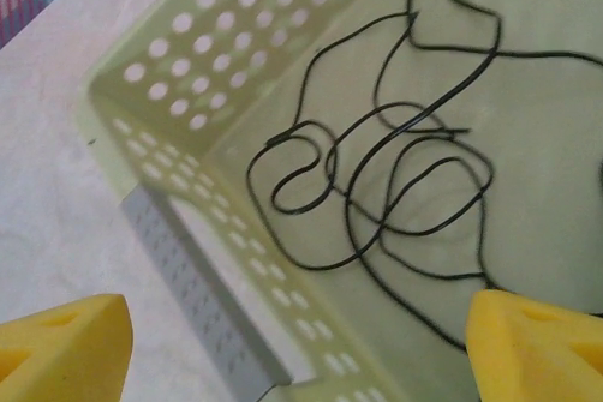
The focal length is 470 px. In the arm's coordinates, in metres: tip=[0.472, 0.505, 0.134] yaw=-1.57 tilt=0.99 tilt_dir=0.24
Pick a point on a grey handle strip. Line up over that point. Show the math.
Grey handle strip: at (193, 300)
Going straight down, the gripper lands at: (392, 352)
Offset right in the picture: about -0.041 m
Offset up in the picture: about 0.010 m
Picture right, in the arm's axes = (cos(yaw), sin(yaw)) = (cos(-1.57), sin(-1.57)) = (0.001, -1.000)
Picture up, in the arm's axes = (-sin(yaw), cos(yaw)) = (1.000, 0.001)
Move = offset right * picture right + offset up * picture up = -0.041 * (0.001, -1.000) + 0.010 * (1.000, 0.001) = (0.010, 0.041) m
Target = tip + move = (0.472, 0.505) + (0.010, 0.041) = (0.482, 0.546) m
Length of the move = sqrt(0.010^2 + 0.041^2) = 0.042 m
Lined up to begin with (within 0.02 m)? 0.042 >= 0.02, so no
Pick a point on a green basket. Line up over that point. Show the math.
Green basket: at (212, 66)
Going straight down, the gripper lands at: (392, 352)
Offset right in the picture: about -0.065 m
Offset up in the picture: about 0.125 m
Picture right, in the arm's axes = (cos(yaw), sin(yaw)) = (cos(-1.57), sin(-1.57)) = (0.001, -1.000)
Picture up, in the arm's axes = (-sin(yaw), cos(yaw)) = (1.000, 0.001)
Move = offset right * picture right + offset up * picture up = -0.065 * (0.001, -1.000) + 0.125 * (1.000, 0.001) = (0.125, 0.065) m
Target = tip + move = (0.472, 0.505) + (0.125, 0.065) = (0.597, 0.570) m
Length of the move = sqrt(0.125^2 + 0.065^2) = 0.141 m
Lined up to begin with (within 0.02 m)? 0.141 >= 0.02, so no
